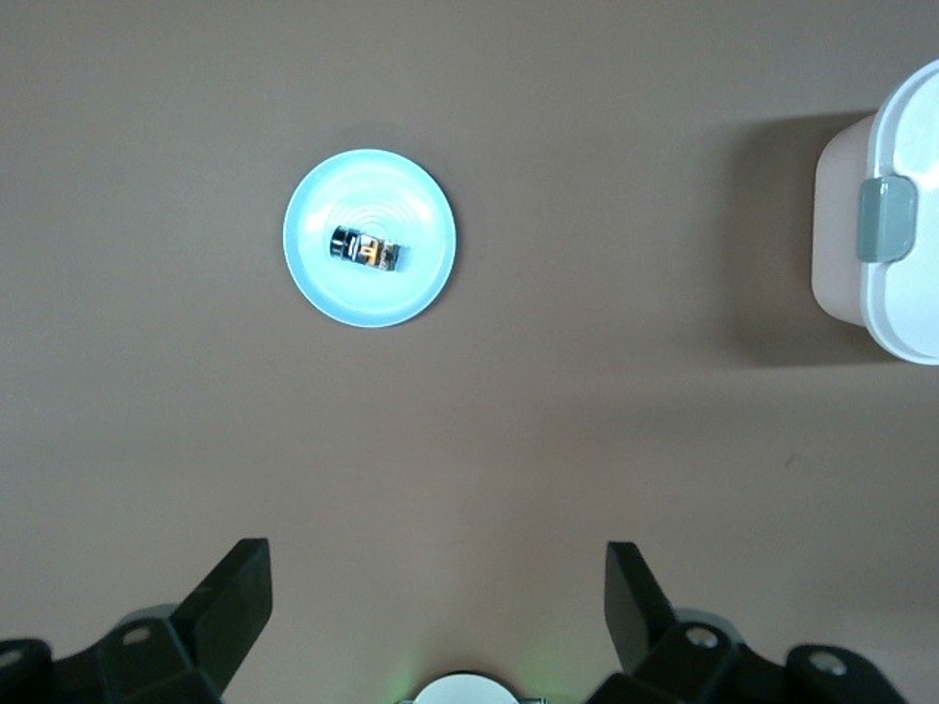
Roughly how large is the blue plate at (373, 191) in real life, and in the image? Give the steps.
Actual span ≈ 18.3 cm
Edges: (369, 150), (369, 326)
Span in pixels = 326 − 150 = 176 px
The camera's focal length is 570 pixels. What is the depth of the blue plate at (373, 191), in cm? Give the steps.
Distance = focal length × actual span / span in pixels = 570 × 18.3 / 176 = 59.3 cm
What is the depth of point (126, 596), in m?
0.71
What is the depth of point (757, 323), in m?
0.60
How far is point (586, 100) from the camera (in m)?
0.57
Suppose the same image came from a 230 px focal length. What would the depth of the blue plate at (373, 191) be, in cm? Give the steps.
Distance = focal length × actual span / span in pixels = 230 × 18.3 / 176 = 23.9 cm
